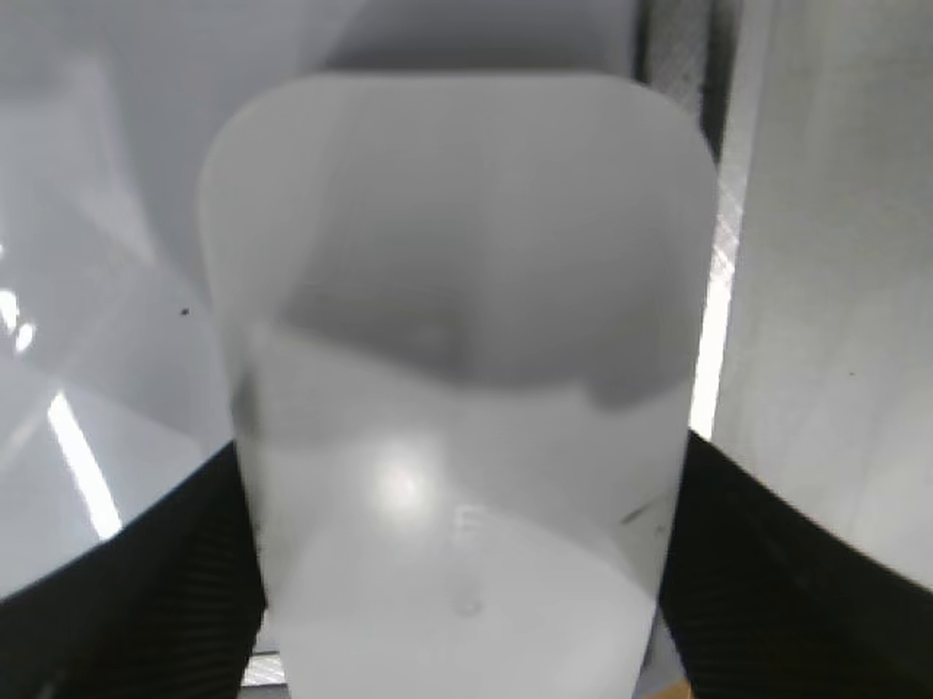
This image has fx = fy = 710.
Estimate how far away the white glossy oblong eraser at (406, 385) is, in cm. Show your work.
True size ≈ 6.1 cm
Edge pixels: (235, 385), (690, 385)
Size in the image = 690 − 235 = 455 px
Depth = focal length × true size / size in the image = 710 × 6.1 / 455 = 9.5 cm
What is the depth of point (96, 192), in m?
0.12
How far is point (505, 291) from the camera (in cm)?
9.0
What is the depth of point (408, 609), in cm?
10.6
